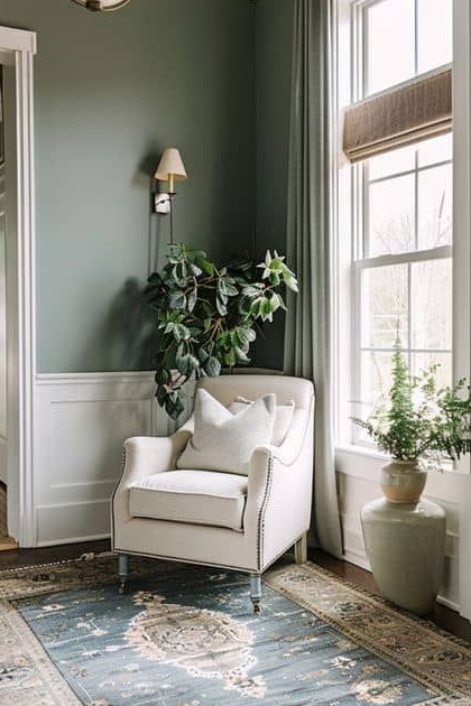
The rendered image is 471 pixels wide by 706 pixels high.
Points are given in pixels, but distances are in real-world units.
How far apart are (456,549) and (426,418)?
534mm

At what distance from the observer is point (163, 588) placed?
327 cm

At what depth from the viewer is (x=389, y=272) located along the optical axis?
3.58m

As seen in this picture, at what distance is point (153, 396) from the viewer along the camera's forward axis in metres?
4.18

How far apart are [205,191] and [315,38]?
100 centimetres

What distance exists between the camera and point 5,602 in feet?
10.2

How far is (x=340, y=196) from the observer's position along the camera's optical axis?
12.3 ft

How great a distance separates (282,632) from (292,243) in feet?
6.49

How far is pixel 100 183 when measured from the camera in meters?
4.03

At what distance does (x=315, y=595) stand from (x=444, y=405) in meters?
0.97

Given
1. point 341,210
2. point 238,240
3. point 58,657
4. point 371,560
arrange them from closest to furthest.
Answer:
point 58,657 → point 371,560 → point 341,210 → point 238,240

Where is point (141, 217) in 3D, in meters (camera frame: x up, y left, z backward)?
(0.72, 0.50, -4.14)

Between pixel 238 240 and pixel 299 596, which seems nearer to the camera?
pixel 299 596

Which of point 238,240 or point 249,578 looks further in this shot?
point 238,240

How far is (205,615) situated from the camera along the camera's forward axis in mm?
2977

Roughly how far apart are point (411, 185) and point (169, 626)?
2114 millimetres

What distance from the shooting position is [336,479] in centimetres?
377

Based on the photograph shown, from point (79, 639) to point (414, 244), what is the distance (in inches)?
83.7

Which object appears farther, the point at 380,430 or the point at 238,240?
the point at 238,240

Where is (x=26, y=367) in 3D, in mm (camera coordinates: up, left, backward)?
(-70, 1044, -3892)

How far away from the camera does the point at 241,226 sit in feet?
14.6

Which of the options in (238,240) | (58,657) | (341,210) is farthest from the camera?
(238,240)

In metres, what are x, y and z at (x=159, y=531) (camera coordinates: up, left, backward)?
(-0.72, 0.31, -3.14)
